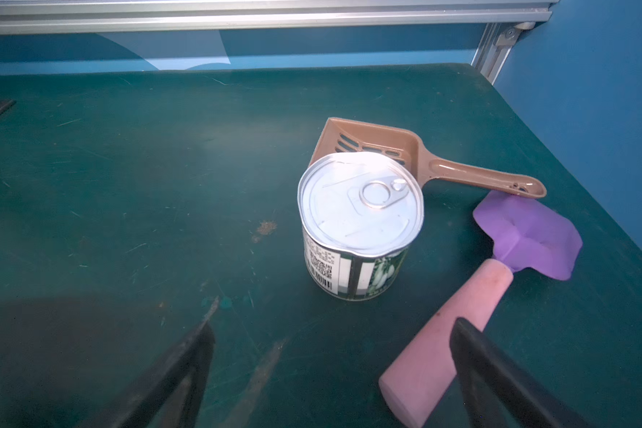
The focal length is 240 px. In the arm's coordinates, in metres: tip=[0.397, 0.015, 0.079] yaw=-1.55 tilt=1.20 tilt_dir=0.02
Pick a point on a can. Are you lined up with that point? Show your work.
Can: pixel (360, 227)
Going straight down, the gripper lands at: (322, 374)
Error right in the image ≈ 0.021 m
Error up in the image ≈ 0.059 m
Image right, in the arm's axes = (cos(yaw), sin(yaw)) = (cos(-1.55), sin(-1.55)) = (0.021, -1.000)
Image up, in the arm's axes = (-sin(yaw), cos(yaw)) = (1.000, 0.021)
Move = error right × image right + error up × image up = 0.021 × (0.021, -1.000) + 0.059 × (1.000, 0.021) = (0.059, -0.020) m
New position = tip + move = (0.397, 0.015) + (0.059, -0.020) = (0.456, -0.005) m
Length of the move = √(0.059² + (-0.020)²) = 0.062 m
Lined up (within 0.02 m)? 0.062 ≥ 0.02, so no
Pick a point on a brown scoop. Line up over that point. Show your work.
Brown scoop: pixel (421, 157)
Going straight down, the gripper lands at: (322, 374)
Error right in the image ≈ 0.092 m
Error up in the image ≈ 0.157 m
Image right, in the arm's axes = (cos(yaw), sin(yaw)) = (cos(-1.55), sin(-1.55)) = (0.021, -1.000)
Image up, in the arm's axes = (-sin(yaw), cos(yaw)) = (1.000, 0.021)
Move = error right × image right + error up × image up = 0.092 × (0.021, -1.000) + 0.157 × (1.000, 0.021) = (0.159, -0.089) m
New position = tip + move = (0.397, 0.015) + (0.159, -0.089) = (0.556, -0.074) m
Length of the move = √(0.159² + (-0.089)²) = 0.182 m
Already lined up (within 0.02 m)? 0.182 ≥ 0.02, so no
